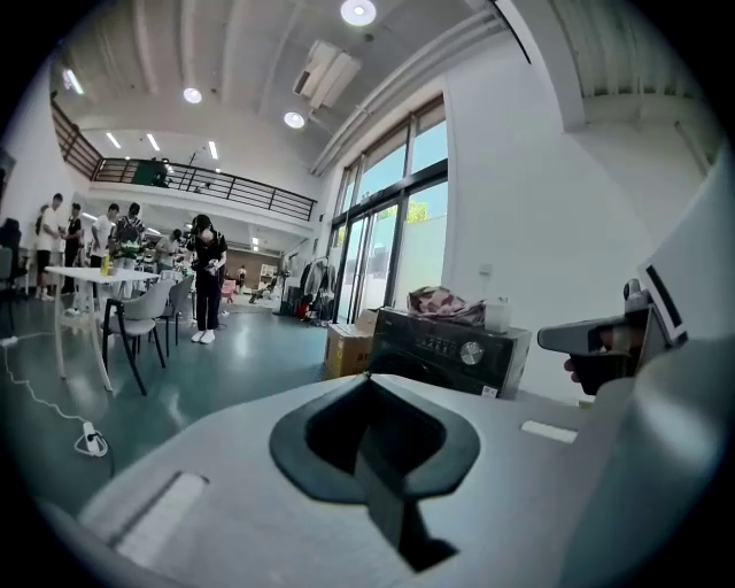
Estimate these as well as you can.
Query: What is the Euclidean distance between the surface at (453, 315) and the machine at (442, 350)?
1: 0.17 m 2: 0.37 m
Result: 1
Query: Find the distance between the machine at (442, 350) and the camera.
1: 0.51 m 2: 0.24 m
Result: 1
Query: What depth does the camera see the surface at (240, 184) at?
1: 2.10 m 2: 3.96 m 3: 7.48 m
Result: 2
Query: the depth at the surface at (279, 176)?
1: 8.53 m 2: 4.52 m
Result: 2
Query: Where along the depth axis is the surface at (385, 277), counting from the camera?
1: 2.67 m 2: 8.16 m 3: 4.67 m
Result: 1
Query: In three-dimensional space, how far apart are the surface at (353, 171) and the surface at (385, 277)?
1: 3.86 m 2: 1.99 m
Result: 1
